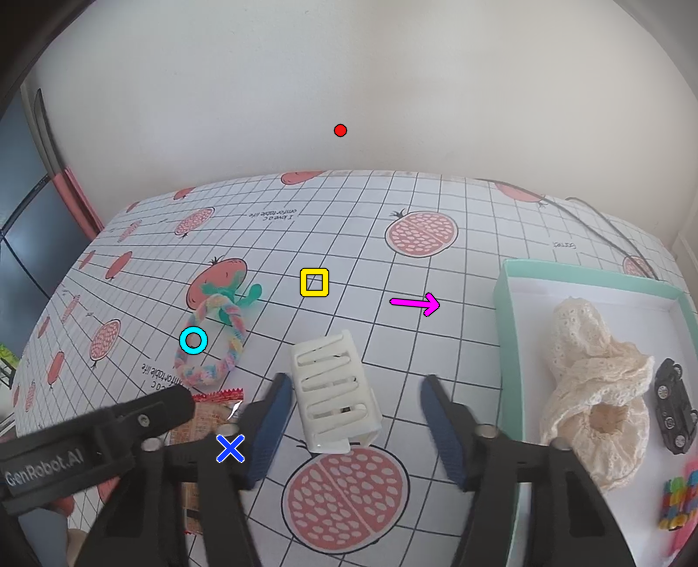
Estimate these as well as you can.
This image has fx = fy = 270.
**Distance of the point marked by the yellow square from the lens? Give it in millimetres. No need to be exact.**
211

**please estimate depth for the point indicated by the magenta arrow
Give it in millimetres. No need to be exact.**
180

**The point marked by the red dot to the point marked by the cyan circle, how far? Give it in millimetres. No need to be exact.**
355

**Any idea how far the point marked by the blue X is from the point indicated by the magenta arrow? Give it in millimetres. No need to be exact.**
154

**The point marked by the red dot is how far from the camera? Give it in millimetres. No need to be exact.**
347

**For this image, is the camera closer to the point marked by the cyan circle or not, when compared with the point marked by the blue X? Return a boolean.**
False

